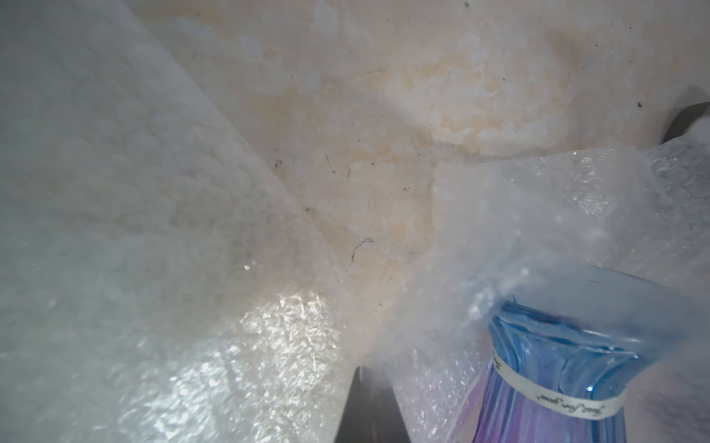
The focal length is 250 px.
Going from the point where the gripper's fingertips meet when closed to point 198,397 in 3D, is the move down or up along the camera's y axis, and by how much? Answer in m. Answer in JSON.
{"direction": "down", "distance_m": 0.026}

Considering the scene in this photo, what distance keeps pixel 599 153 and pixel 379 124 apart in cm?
21.0

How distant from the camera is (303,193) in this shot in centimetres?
12.4

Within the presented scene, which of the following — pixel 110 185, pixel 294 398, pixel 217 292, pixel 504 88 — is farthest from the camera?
pixel 504 88

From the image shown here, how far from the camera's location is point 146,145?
0.319 ft

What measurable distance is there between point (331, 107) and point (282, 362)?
5.00 inches

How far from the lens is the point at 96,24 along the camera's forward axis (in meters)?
0.087

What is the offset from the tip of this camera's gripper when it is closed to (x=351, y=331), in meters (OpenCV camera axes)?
(-0.004, 0.008, 0.052)

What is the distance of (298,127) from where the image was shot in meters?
0.118

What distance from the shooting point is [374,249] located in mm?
144

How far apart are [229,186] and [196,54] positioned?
0.050m

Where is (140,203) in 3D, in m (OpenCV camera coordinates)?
(-0.087, -0.008, 0.099)

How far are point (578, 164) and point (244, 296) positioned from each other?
10.33 inches

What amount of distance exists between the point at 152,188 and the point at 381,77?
116 mm

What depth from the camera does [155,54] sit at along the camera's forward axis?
94 mm

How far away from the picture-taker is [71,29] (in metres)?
0.085

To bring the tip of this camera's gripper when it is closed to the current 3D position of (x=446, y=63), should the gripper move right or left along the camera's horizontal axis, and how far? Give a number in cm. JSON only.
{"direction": "right", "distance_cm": 5.2}

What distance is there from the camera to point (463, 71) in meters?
0.150

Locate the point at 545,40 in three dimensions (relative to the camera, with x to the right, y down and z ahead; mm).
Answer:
(131, -122, 173)

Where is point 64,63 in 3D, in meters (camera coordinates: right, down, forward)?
(-0.101, -0.052, 0.085)

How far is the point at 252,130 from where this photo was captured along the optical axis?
111mm

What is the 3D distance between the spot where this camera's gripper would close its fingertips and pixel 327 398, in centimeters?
7.2

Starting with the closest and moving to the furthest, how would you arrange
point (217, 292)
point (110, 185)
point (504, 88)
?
point (110, 185), point (217, 292), point (504, 88)

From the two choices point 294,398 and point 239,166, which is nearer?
point 239,166

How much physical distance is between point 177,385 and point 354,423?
9.9cm

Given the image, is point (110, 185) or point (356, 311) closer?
point (110, 185)

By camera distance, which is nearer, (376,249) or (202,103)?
(202,103)
